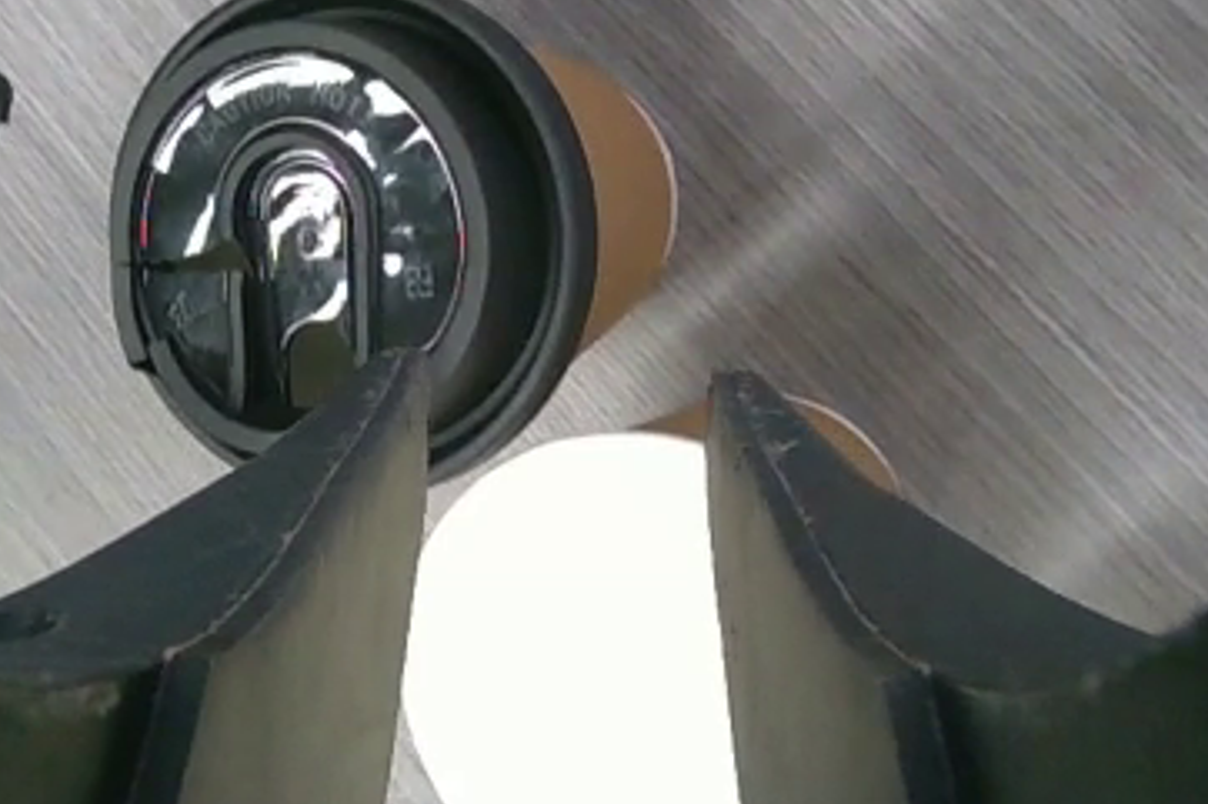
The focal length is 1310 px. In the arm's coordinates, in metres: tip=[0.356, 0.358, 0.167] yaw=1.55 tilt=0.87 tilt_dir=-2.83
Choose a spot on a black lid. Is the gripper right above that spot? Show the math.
Black lid: pixel (355, 171)
Where the gripper would land: (818, 289)
Error right in the image: about -0.051 m
Error up in the image: about 0.025 m
Image right, in the arm's axes = (cos(yaw), sin(yaw)) = (cos(1.55), sin(1.55)) = (0.021, 1.000)
Image up, in the arm's axes = (-sin(yaw), cos(yaw)) = (-1.000, 0.021)
Move = error right * image right + error up * image up = -0.051 * (0.021, 1.000) + 0.025 * (-1.000, 0.021) = (-0.026, -0.050) m
Goal = tip + move = (0.356, 0.358) + (-0.026, -0.050) = (0.330, 0.308) m
Distance to move = sqrt((-0.026)^2 + (-0.050)^2) = 0.056 m
Lined up (within 0.02 m)? 0.056 >= 0.02, so no
